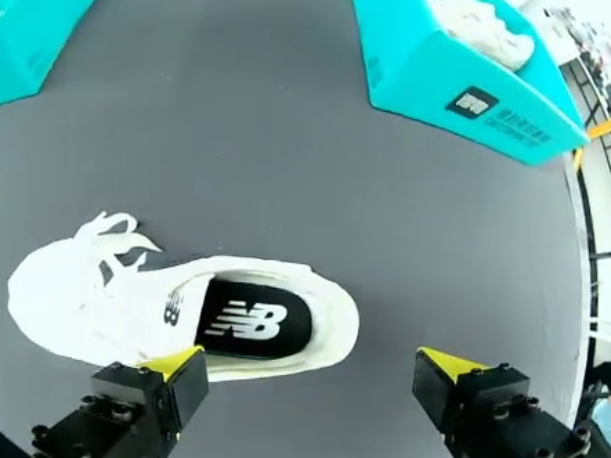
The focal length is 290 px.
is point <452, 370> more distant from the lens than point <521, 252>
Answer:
no
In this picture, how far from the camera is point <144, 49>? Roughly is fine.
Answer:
about 0.26 metres
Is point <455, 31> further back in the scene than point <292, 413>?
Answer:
yes
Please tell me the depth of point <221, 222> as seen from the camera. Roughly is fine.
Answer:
about 0.25 metres
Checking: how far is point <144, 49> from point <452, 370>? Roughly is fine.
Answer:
about 0.41 metres
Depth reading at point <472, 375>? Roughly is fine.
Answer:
about 0.07 metres
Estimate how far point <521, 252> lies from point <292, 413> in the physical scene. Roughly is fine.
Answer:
about 0.40 metres
